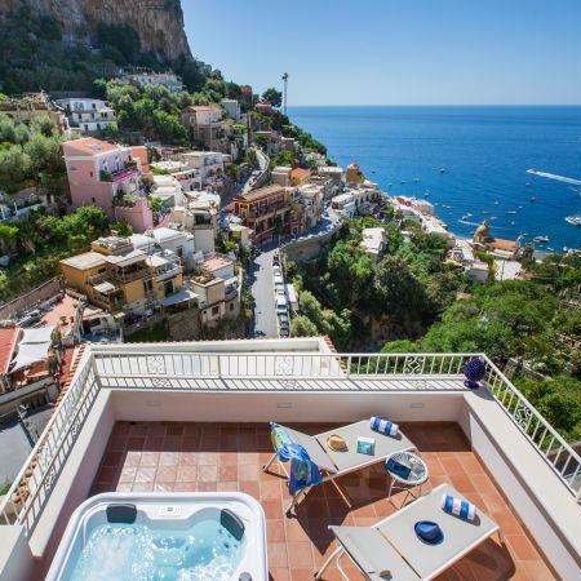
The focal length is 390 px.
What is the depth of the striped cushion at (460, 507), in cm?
380.7
